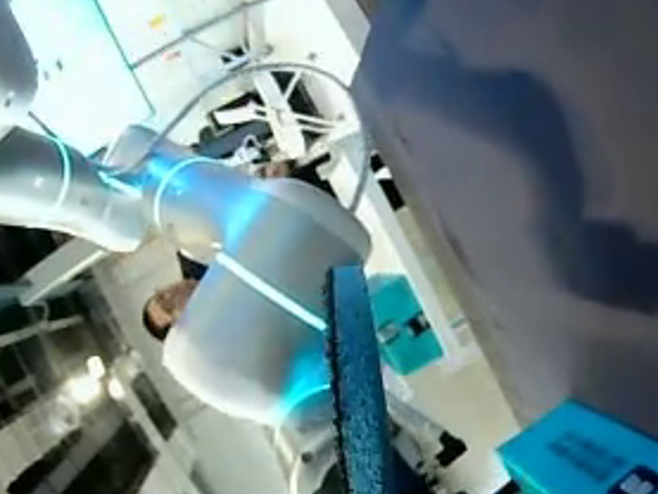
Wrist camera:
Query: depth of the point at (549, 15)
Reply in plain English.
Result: The camera depth at the point at (549, 15) is 0.35 m.
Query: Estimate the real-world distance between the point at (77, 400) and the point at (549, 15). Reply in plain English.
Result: The straight-line distance between the point at (77, 400) and the point at (549, 15) is 6.95 m.
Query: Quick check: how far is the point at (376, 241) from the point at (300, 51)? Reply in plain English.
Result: In the real scene, the point at (376, 241) and the point at (300, 51) are separated by 2.41 m, point to point.
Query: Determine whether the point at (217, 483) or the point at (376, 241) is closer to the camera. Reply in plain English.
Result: Looking at the point at (217, 483) and the point at (376, 241), the camera sits closer to the point at (376, 241).
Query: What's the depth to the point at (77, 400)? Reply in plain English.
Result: The point at (77, 400) appears at a camera distance of 5.91 m.
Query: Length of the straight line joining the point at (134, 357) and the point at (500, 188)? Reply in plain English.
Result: The vector from the point at (134, 357) to the point at (500, 188) has a length of 7.59 m.
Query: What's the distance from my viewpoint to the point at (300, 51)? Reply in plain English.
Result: The point at (300, 51) appears at a camera distance of 3.54 m.
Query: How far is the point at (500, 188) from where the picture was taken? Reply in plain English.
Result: From where the picture was taken, the point at (500, 188) is about 0.59 m away.
